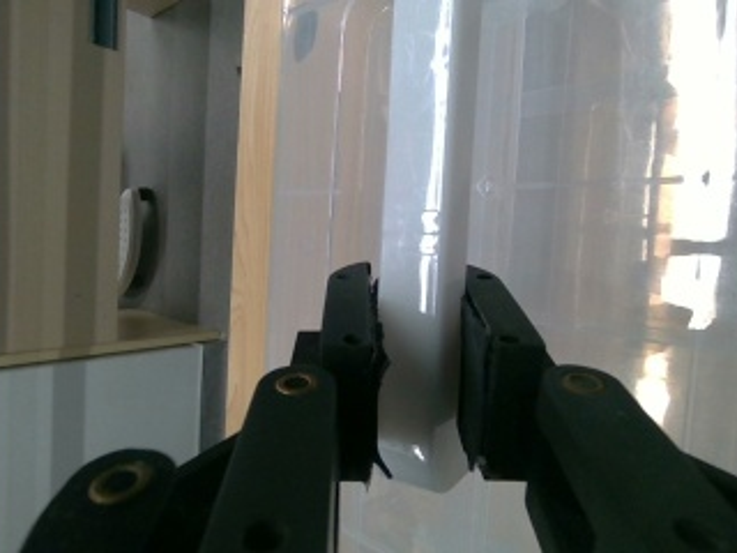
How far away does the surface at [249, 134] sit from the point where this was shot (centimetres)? 48 cm
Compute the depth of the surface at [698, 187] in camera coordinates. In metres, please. 0.25 m
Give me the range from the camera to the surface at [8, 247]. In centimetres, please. 113 cm
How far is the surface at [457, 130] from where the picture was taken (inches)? 4 in
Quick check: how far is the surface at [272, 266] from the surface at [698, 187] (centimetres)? 33 cm
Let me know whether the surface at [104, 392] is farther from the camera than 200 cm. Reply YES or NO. NO
